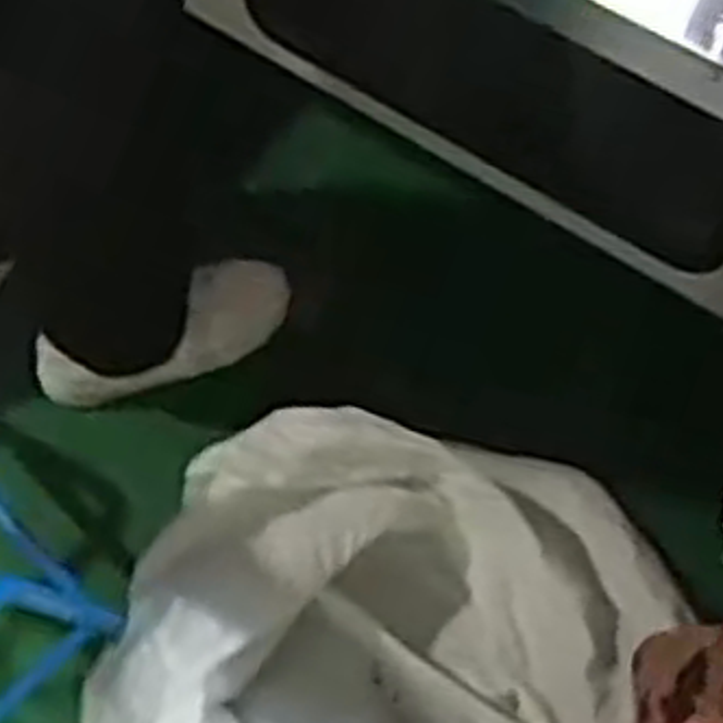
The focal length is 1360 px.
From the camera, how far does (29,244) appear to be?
1.394 m

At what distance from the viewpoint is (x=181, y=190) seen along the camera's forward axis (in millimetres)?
1413

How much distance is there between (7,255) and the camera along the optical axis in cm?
137.1

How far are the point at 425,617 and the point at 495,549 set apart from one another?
0.333 ft

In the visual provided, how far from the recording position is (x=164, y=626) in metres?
1.193

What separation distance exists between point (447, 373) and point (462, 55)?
479 mm

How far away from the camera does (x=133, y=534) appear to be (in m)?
1.379

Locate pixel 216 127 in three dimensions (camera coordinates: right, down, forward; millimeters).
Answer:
(-148, -239, 1379)

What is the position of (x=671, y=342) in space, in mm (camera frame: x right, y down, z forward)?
(349, -21, 1561)

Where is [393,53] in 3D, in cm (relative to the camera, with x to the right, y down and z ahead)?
(2.7, -26.8, 118.1)

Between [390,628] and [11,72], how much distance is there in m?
0.636

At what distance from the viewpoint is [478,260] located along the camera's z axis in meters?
1.528

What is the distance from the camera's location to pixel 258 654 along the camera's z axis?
120.7 cm

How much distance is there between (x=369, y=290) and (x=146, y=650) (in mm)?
515

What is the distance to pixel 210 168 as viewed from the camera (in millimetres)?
1409

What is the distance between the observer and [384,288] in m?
1.527

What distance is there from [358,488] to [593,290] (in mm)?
433
